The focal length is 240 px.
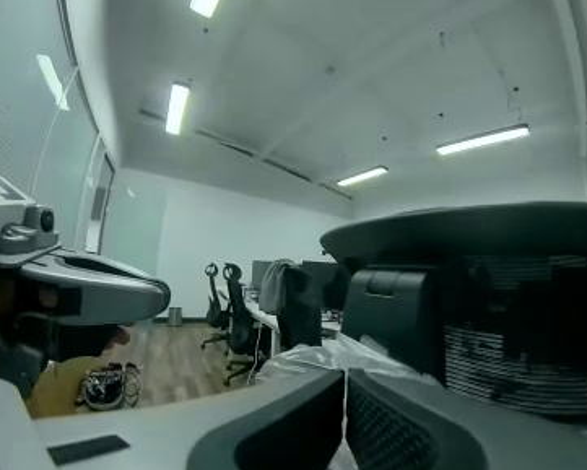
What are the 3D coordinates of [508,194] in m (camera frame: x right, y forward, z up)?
(3.217, 2.860, 0.695)

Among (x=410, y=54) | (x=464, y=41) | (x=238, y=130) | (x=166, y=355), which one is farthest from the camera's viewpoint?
(x=238, y=130)

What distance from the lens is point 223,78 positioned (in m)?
3.263

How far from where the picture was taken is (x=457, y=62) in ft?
6.624

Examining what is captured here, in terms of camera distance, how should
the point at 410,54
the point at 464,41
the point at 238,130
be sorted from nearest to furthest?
the point at 464,41, the point at 410,54, the point at 238,130

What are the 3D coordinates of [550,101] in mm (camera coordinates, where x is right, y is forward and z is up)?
(3013, 1818, 1771)

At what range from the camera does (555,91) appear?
166.1 cm

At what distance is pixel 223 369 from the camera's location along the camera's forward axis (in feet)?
8.492

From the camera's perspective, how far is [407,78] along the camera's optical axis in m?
2.526

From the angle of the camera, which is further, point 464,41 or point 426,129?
point 426,129

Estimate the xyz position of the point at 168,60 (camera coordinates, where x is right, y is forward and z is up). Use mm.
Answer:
(-1795, 2973, 2340)

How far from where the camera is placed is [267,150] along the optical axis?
4.995 meters

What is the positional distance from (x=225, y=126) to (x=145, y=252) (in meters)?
2.651

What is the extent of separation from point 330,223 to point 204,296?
3.318 metres

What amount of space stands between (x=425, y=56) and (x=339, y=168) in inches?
134.35

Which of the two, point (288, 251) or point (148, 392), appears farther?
point (288, 251)

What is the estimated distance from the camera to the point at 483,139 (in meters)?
2.309

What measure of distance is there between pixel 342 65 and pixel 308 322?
115.29 inches

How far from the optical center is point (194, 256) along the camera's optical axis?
4.575 meters

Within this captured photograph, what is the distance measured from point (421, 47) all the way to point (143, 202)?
472.7 centimetres

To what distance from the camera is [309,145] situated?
4724 mm

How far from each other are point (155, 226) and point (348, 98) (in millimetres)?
3798

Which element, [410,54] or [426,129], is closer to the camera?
[410,54]
